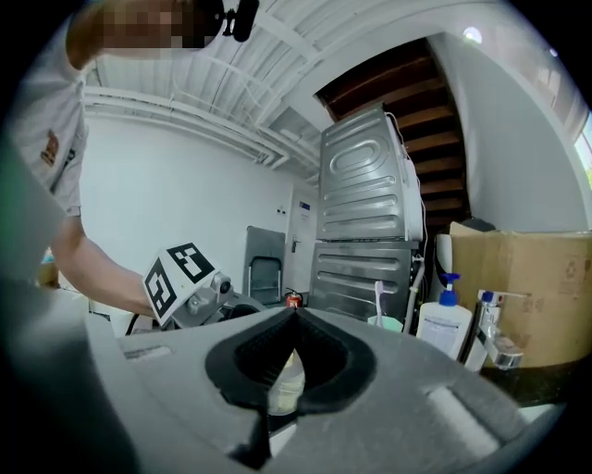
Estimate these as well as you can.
1. How far into the scene is pixel (362, 316), counting from the camera? Answer in a sentence.
The camera is 0.55m from pixel (362, 316).
2. Quick one: depth of pixel (240, 139)? Tell me briefly.
About 1.71m from the camera.
3. What is the distance between the camera and pixel (190, 189)? Tell me briefly.
About 1.52m from the camera.
4. Ranking pixel (336, 131) and pixel (279, 151) by distance from the camera, which comes out farther? Answer in a sentence.
That's pixel (279, 151).
5. How far apart, point to point, are pixel (251, 182) and pixel (305, 177)? Tell me briefly.
Roughly 1.38m in a straight line.
6. So how far away from us is pixel (305, 177) in this picture? Answer in a sentence.
Pixel (305, 177) sits about 3.03m away.
